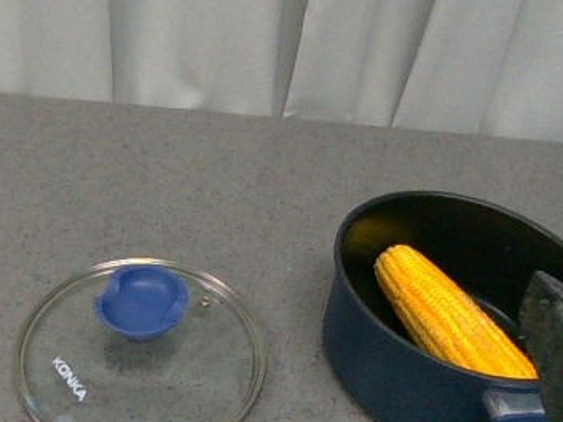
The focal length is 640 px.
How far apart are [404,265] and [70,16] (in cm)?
43.3

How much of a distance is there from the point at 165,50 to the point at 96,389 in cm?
40.6

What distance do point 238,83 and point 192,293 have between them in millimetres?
300

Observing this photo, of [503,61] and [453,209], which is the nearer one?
[453,209]

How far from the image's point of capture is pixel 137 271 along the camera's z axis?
1.390ft

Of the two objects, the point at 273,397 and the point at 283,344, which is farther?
the point at 283,344

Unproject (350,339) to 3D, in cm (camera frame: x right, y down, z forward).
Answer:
(4.2, 8.0, 41.3)

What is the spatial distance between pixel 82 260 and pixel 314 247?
19.7cm

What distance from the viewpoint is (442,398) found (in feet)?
1.243

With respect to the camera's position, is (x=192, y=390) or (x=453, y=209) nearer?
(x=192, y=390)

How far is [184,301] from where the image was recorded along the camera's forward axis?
0.411 m

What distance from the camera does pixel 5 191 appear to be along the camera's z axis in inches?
22.05

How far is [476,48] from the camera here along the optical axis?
0.688 m

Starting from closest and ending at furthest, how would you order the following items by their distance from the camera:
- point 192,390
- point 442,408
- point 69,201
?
point 442,408 → point 192,390 → point 69,201

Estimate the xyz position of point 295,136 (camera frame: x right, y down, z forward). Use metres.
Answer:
(0.015, -0.083, 0.709)

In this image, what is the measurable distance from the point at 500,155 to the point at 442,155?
69mm

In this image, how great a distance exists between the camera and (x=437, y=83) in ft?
2.348

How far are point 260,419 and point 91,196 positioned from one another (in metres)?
0.268

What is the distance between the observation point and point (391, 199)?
1.558 feet

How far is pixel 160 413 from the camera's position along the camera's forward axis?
400 mm

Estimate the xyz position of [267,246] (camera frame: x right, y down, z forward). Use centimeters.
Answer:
(-1.3, 3.0, 55.1)

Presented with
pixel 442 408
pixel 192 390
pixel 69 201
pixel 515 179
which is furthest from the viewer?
pixel 515 179

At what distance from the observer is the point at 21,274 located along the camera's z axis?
47.8 cm
